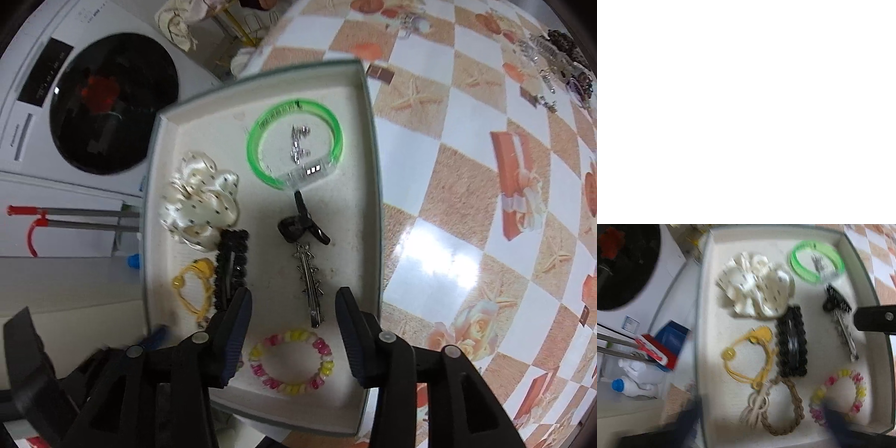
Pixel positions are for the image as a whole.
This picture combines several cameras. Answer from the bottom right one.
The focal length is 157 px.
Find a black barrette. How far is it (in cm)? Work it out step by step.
Pixel: (792, 343)
Edge pixels: (777, 341), (806, 340)
Size in pixels = √((806 - 777)² + (341 - 340)²) = 29 px
Real size ≈ 3.0 cm
Depth = focal length × real size / size in pixels = 157 × 3.0 / 29 = 16.2 cm
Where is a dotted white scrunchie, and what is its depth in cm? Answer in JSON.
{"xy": [759, 293], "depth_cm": 14.2}
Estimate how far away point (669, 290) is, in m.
0.81
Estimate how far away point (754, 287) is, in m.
0.14
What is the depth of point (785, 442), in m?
0.15
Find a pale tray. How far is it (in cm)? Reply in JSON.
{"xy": [700, 333], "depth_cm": 14.5}
